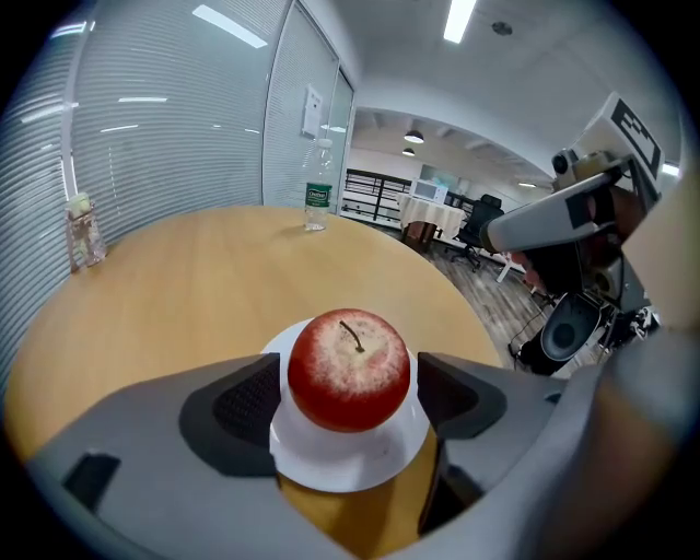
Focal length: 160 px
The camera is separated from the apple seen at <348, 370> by 63 millimeters.
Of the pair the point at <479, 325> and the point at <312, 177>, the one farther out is the point at <312, 177>.
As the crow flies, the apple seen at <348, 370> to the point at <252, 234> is 393 millimeters.
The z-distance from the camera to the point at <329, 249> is 335 millimeters.
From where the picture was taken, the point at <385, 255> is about 345 millimeters away.
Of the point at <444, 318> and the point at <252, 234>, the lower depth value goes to the point at <444, 318>.
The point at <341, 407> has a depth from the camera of 64 millimeters.
